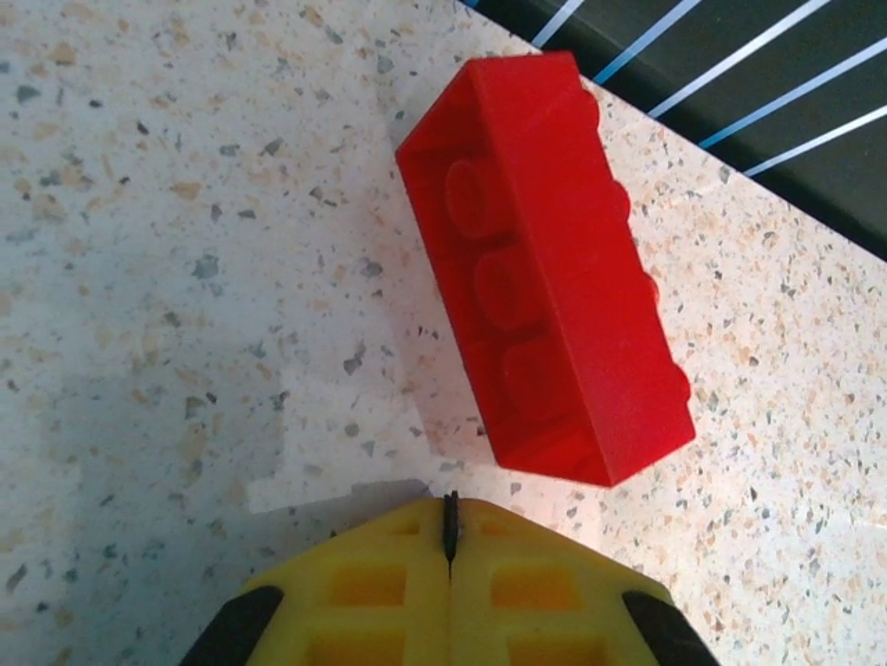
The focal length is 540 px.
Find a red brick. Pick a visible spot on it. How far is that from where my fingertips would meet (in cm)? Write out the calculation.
Where the fingertips would meet: pixel (450, 530), depth ~ 9.3 cm
Red brick: pixel (548, 271), depth ~ 7.8 cm
Ahead = object depth - fingertip depth = 7.8 - 9.3 = -1.5 cm
Right of the fingertips ~ 1.4 cm
Down from the fingertips ~ -4.3 cm
Total distance = sqrt(ahead**2 + right**2 + down**2) = sqrt((-1.5)**2 + 1.4**2 + (-4.3)**2) = 4.8 cm
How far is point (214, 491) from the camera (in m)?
0.083
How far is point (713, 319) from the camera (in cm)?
13.4
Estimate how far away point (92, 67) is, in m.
0.083
